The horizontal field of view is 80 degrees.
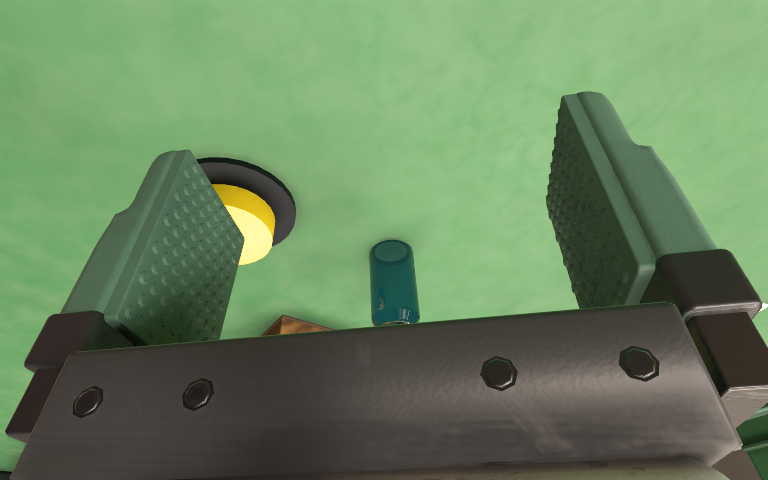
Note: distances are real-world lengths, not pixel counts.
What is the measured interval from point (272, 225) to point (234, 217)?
4.8 cm

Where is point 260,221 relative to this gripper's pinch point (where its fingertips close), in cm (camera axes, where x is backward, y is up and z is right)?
(-33.8, 0.1, -12.5)

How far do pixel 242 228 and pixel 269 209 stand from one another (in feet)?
0.133

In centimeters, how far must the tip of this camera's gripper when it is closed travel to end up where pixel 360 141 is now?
33.2

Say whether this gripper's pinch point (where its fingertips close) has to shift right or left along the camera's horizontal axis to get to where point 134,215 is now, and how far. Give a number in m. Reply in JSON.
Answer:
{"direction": "left", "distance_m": 0.056}

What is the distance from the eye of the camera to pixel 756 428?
2964 millimetres

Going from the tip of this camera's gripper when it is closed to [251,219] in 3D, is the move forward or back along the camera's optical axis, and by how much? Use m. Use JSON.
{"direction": "forward", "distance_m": 0.333}

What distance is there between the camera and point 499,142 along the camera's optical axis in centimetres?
46.1

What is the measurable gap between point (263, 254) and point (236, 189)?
0.081m

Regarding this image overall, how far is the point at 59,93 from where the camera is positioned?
1.303 ft

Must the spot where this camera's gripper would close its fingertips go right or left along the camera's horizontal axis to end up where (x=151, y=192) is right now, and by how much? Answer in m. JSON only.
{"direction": "left", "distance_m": 0.055}

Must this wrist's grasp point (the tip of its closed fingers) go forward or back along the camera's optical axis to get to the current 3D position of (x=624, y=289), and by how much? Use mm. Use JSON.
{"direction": "back", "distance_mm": 47}

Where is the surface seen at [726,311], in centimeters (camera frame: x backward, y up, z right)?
(-6.8, -1.1, 5.1)

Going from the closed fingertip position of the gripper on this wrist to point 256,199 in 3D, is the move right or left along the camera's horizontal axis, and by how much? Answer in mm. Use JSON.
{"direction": "left", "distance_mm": 131}

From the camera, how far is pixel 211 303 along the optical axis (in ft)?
0.404

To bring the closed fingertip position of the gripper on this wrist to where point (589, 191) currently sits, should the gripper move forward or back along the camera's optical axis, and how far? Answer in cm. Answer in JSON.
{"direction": "back", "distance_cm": 3.5}

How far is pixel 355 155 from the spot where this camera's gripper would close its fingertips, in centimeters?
34.3

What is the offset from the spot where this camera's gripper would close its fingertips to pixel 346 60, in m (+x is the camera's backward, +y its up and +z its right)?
(-0.256, 0.134, -0.030)

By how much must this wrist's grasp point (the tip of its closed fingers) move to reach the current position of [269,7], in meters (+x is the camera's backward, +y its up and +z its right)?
(-0.220, 0.160, -0.086)

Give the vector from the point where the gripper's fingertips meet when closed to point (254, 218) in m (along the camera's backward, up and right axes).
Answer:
(-0.334, 0.004, -0.129)
